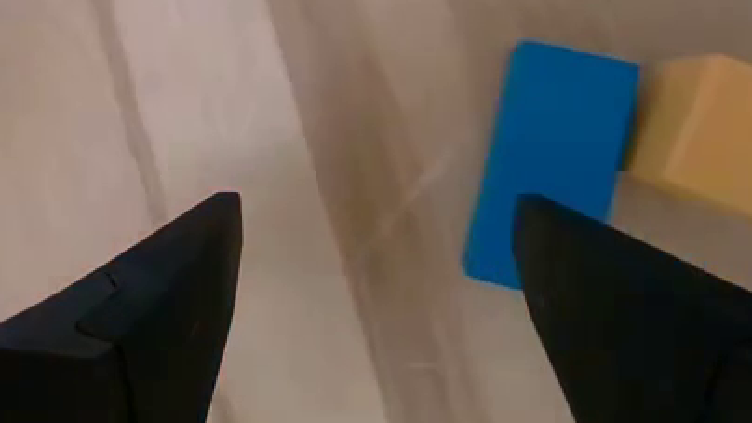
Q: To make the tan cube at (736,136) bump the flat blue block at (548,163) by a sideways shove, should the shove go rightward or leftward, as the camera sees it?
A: leftward
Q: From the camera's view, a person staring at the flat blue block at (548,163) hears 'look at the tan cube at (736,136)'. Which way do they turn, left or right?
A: right
